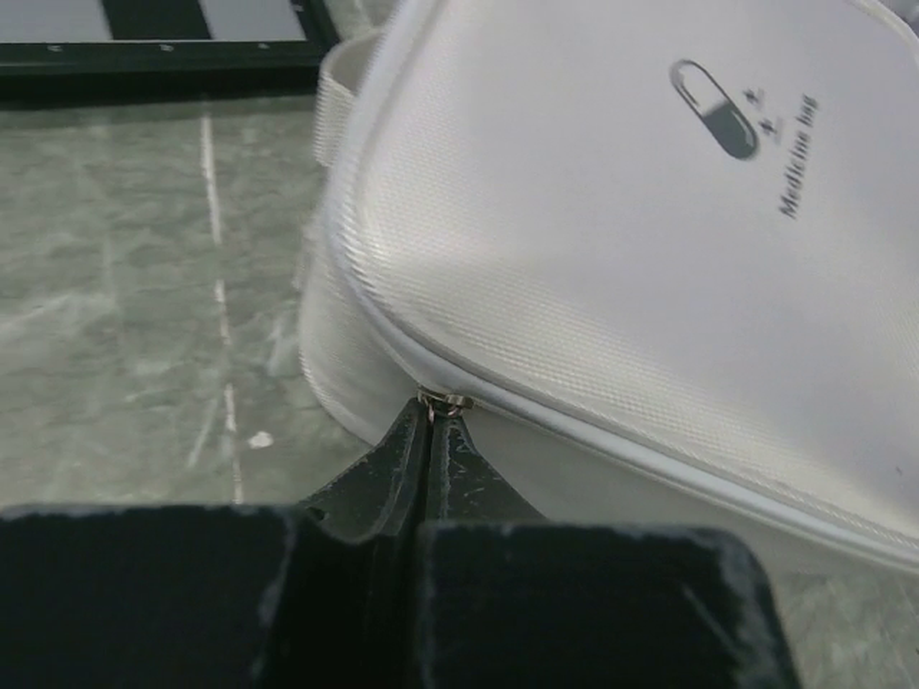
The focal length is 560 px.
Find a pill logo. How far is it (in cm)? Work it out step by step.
Position in the image: (704, 94)
Edges: (677, 62), (752, 156)
Size in the image = √((752 − 677)² + (156 − 62)²) = 120 px
Actual size ≈ 4.0 cm
Depth = focal length × actual size ÷ size in the image = 560 × 4.0 ÷ 120 = 18.7 cm
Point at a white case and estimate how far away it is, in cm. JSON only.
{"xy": [623, 223], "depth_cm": 15.0}
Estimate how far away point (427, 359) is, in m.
0.122
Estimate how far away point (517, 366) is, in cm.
12.4
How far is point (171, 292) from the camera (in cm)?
19.5
